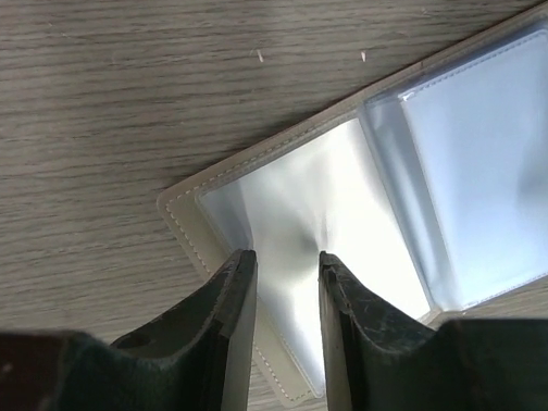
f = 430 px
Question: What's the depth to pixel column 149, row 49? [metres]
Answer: About 0.131 m.

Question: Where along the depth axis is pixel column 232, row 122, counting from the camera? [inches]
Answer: About 5.6 in.

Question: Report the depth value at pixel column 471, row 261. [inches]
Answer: About 6.5 in.

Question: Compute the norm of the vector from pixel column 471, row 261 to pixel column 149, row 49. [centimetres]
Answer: About 13.9 cm.

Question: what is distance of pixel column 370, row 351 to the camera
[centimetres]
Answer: About 6.1 cm.

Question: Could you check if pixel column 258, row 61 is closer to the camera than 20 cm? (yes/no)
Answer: Yes.

